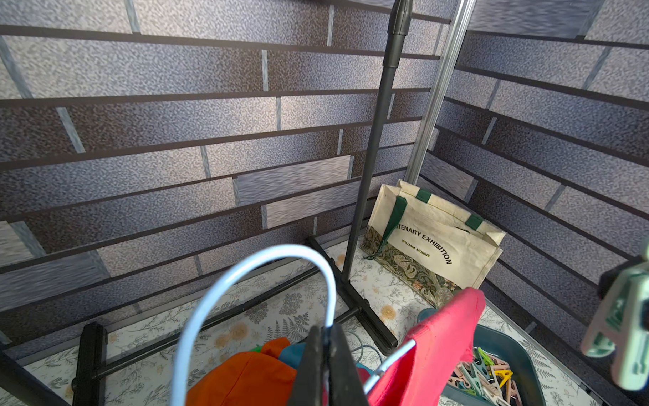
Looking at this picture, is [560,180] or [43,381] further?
[560,180]

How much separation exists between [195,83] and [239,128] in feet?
0.367

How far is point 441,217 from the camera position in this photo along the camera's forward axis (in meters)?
0.649

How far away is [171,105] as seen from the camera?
1.425 ft

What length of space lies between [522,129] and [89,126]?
3.005ft

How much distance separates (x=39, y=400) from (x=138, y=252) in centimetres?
25.7

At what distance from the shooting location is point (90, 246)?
1.560ft

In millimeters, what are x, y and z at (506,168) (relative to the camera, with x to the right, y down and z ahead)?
(495, -90, 658)

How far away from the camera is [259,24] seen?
1.466 feet

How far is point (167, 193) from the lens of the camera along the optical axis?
0.505m

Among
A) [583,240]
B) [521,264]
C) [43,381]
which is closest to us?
[43,381]

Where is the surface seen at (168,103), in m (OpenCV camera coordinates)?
(-0.282, -0.169, 0.430)

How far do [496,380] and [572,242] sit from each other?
1.136 feet

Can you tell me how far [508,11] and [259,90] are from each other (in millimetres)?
634

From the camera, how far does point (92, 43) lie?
1.135ft

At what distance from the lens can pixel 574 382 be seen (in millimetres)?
569

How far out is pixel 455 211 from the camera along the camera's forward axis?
0.738 meters

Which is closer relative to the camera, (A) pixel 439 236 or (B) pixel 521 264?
(A) pixel 439 236

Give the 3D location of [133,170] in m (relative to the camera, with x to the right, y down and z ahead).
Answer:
(-0.362, -0.058, 0.452)

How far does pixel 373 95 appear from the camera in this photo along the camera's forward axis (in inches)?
26.50

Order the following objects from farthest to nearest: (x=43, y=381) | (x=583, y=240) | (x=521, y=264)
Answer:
1. (x=521, y=264)
2. (x=583, y=240)
3. (x=43, y=381)

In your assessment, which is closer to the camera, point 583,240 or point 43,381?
point 43,381

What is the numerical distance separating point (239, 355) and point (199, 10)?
1.842 feet
